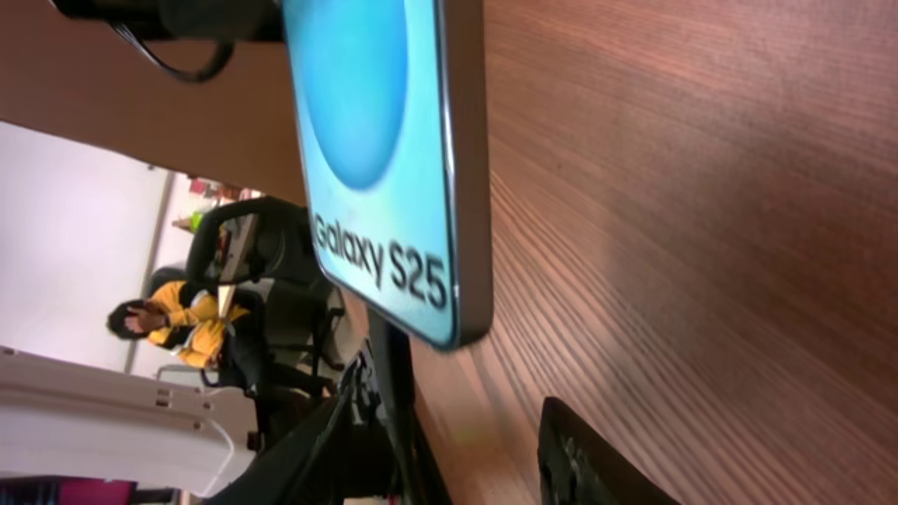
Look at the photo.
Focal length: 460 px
Q1. How far does the arm still need to advance before the fingertips are even with the phone at pixel (385,54), in centimetres?
A1. 1.0 cm

Q2. Operator question: how far should I jog the arm left/right and up/down to center on the phone at pixel (385,54), in centimetres?
A2. left: 1.0 cm and up: 7.0 cm

